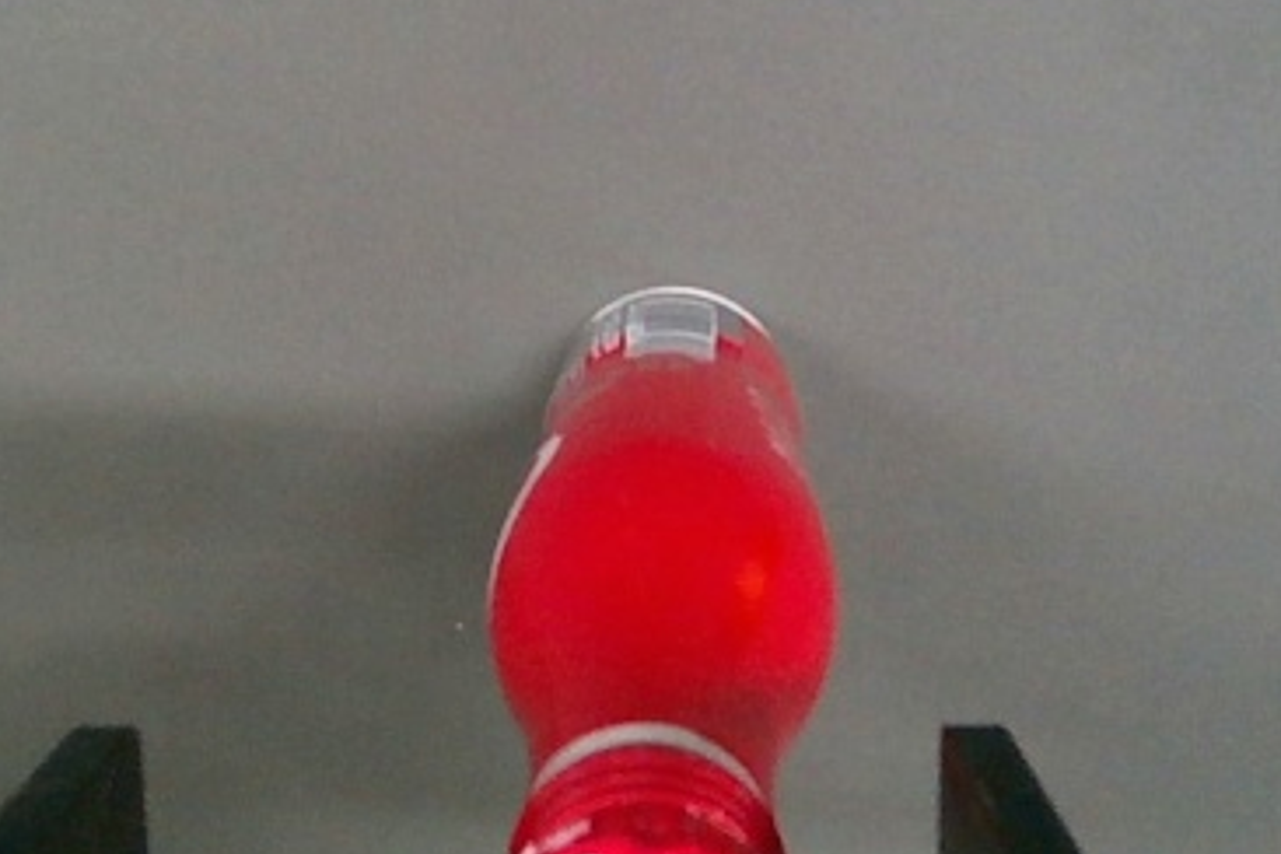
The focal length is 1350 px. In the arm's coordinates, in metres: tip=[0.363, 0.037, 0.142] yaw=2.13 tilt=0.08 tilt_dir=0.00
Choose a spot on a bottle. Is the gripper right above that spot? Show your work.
Bottle: at (663, 607)
Going straight down, the gripper lands at: (527, 751)
Gap right in the image ≈ 0.015 m
Gap up in the image ≈ 0.013 m
Image right, in the arm's axes = (cos(yaw), sin(yaw)) = (cos(2.13), sin(2.13)) = (-0.531, 0.848)
Image up, in the arm's axes = (-sin(yaw), cos(yaw)) = (-0.848, -0.531)
Move = gap right × image right + gap up × image up = 0.015 × (-0.531, 0.848) + 0.013 × (-0.848, -0.531) = (-0.019, 0.006) m
Target = tip + move = (0.363, 0.037) + (-0.019, 0.006) = (0.344, 0.043) m
Distance to move = √((-0.019)² + 0.006²) = 0.01992 m
Lined up (within 0.02 m)? 0.01992 < 0.02, so yes
